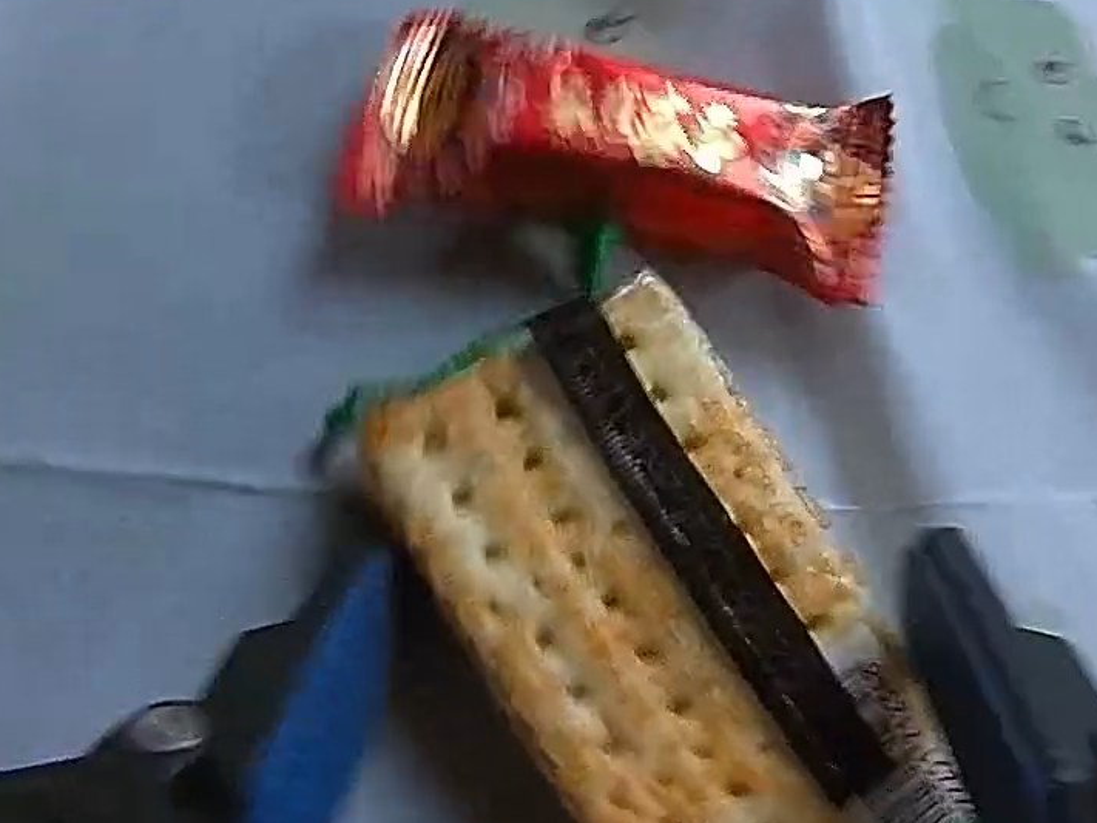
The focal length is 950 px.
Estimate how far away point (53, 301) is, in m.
0.128
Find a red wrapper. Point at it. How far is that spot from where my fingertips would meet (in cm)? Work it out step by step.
Where the fingertips would meet: at (648, 535), depth ~ 13.1 cm
Red wrapper: at (474, 113), depth ~ 13.6 cm
Ahead = object depth - fingertip depth = 13.6 - 13.1 = 0.5 cm
Right of the fingertips ~ -2.6 cm
Down from the fingertips ~ -6.0 cm
Straight-line distance = sqrt(ahead**2 + right**2 + down**2) = sqrt(0.5**2 + (-2.6)**2 + (-6.0)**2) = 6.6 cm
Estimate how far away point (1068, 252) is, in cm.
15.9
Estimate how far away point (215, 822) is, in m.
0.067
